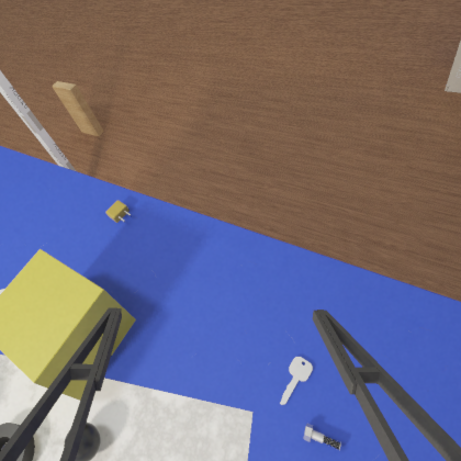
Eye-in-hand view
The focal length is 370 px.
The hand is nearer to either the charger or the key, and that one is the key.
In the gripper's own frame, the box located at x=48, y=319's up/down displacement from the approach line is 16 cm down.
Centering the claw on the ball means moving it 11 cm to the left and 27 cm down.
The arm's lateral step to align the jaws with the bolt is 11 cm to the right.
Counting only the direction the gripper points, the ball is ahead of the jaw tips by 16 cm.
From the hand's current position, the box located at x=48, y=319 is to the left.
The spot at x=148, y=453 lies to the gripper's left.
